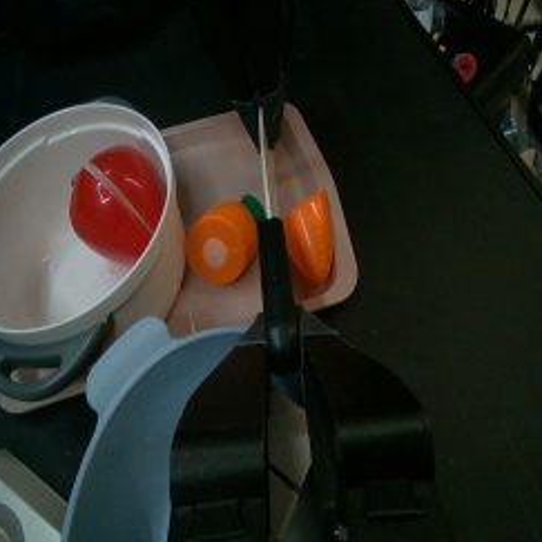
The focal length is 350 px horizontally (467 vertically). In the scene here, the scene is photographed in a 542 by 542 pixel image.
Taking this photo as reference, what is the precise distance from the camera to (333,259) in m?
0.201

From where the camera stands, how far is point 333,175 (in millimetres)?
235

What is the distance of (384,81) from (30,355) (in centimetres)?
26.6

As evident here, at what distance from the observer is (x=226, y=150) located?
0.244 m

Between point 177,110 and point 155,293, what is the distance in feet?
0.463

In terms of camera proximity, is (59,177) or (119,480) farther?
(59,177)

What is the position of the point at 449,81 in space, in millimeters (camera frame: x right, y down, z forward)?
(139, -111, 270)

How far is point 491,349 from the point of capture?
0.183 m

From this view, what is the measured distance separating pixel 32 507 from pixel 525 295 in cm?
25.2

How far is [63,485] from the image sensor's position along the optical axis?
0.161 m

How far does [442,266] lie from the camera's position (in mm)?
204

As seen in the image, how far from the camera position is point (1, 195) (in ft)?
0.591

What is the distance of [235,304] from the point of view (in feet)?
0.643

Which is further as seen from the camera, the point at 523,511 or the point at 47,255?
the point at 47,255

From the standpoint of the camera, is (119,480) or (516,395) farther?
(516,395)

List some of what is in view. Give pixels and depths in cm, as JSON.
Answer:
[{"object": "white bowl", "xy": [34, 237], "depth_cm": 19.7}]

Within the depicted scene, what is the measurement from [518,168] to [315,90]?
147 mm

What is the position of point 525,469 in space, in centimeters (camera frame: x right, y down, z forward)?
(11.9, 7.0, 15.9)
